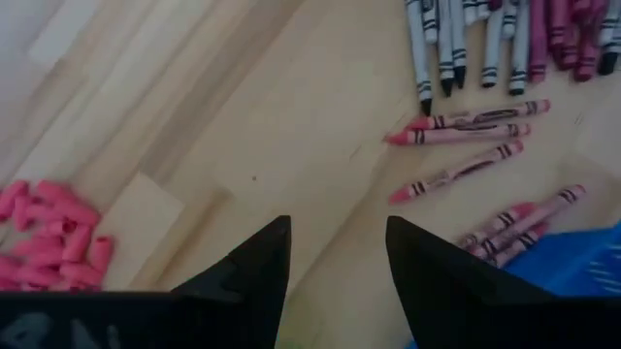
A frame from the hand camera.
Input: what's the side-to-side gap from the fingers to the silvery-grey crayon @ column 419, row 72
(Unit: millimeters)
Output: Right 60 millimeters.
Input: Which is more near to the fingers, the grey crayon @ column 520, row 40 or the pink crayon @ column 509, row 149?
Output: The pink crayon.
Input: Please tell me the depth of the silvery-grey crayon @ column 419, row 72 as seen from the camera. (Unit: millimeters)
Output: About 207 millimeters.
